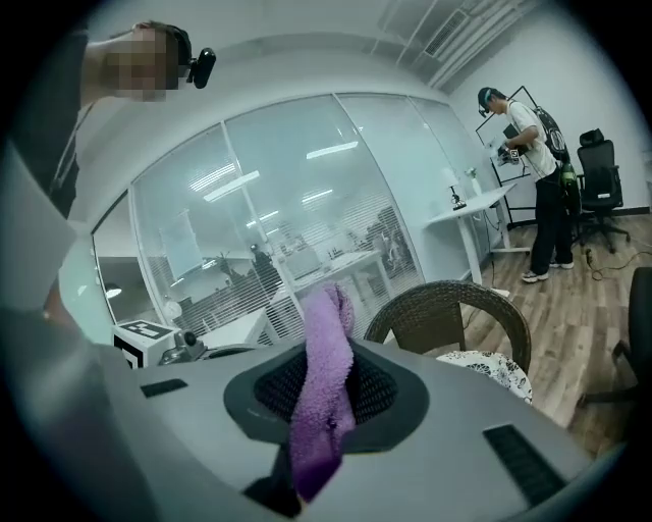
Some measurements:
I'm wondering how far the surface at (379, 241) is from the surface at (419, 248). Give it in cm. 43.2
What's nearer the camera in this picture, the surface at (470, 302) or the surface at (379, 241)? surface at (470, 302)
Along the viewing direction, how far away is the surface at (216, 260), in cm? 103.9
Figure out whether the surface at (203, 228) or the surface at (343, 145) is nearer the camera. surface at (203, 228)
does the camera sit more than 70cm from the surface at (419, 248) yep
